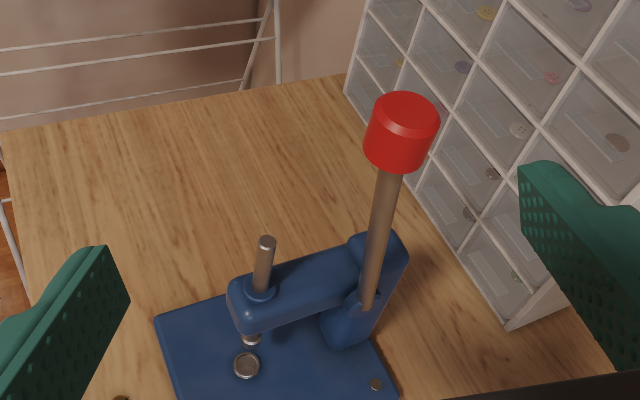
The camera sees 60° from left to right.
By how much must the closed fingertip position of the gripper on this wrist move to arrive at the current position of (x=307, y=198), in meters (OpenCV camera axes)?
(-0.013, -0.012, 0.516)

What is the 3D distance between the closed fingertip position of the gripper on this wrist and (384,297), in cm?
32.5

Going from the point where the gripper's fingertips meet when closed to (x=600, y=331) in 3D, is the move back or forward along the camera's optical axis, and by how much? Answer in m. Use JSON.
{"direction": "back", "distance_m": 0.045}

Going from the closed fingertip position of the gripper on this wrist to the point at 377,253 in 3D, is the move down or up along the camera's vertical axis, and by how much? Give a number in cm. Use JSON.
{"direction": "down", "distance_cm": 2.3}

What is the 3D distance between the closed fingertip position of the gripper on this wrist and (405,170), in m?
0.12

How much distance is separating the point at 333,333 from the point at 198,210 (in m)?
0.22

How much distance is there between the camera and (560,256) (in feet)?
0.39

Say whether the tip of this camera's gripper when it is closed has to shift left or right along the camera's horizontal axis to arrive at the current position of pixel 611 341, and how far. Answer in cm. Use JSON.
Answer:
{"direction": "right", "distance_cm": 5.5}

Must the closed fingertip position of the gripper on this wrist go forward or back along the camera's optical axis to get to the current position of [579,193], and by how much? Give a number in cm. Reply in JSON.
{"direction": "back", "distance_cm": 2.9}

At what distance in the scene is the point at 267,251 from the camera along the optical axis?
0.35 metres

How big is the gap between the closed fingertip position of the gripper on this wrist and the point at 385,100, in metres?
0.12

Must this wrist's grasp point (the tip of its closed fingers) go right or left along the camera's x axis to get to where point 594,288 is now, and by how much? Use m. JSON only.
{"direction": "right", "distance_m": 0.054}

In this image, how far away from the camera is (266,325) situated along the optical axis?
40.2cm

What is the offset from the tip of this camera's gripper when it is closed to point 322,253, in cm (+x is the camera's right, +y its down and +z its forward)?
(0.4, 3.1, 27.7)

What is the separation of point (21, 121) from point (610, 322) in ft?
5.29

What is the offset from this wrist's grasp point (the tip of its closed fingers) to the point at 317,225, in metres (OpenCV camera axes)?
(-0.001, 0.019, 0.493)

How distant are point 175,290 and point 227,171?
17.1 centimetres

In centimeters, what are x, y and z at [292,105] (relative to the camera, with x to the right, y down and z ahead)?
(-3.8, -13.0, 76.7)

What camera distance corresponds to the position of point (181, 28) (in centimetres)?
114.0

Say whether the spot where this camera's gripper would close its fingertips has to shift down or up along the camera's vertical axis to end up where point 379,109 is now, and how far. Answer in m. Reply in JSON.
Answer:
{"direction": "up", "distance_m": 0.051}
